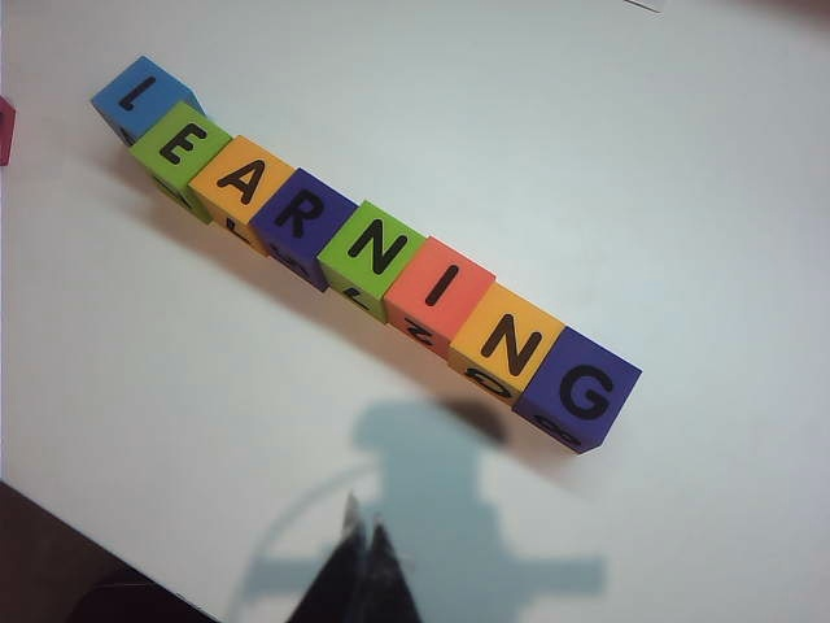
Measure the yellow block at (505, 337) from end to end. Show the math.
True size ≈ 5.9 cm
Opposite edges: (477, 382), (528, 302)
Size in the image = √((528 − 477)² + (382 − 302)²) = 95 px
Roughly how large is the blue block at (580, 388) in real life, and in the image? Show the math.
True size ≈ 6.0 cm
Opposite edges: (551, 434), (605, 351)
Size in the image = √((605 − 551)² + (434 − 351)²) = 99 px
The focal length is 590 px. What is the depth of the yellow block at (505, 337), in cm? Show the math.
Distance = focal length × true size ÷ size in the image = 590 × 5.9 ÷ 95 = 36.6 cm
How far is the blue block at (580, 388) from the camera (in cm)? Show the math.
Distance = focal length × true size ÷ size in the image = 590 × 6.0 ÷ 99 = 35.8 cm
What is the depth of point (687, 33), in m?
0.486
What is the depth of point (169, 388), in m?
0.393
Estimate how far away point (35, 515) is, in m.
1.034
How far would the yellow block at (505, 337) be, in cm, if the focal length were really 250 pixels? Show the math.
Distance = focal length × true size ÷ size in the image = 250 × 5.9 ÷ 95 = 15.5 cm
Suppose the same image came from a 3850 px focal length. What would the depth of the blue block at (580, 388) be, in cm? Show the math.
Distance = focal length × true size ÷ size in the image = 3850 × 6.0 ÷ 99 = 233.3 cm
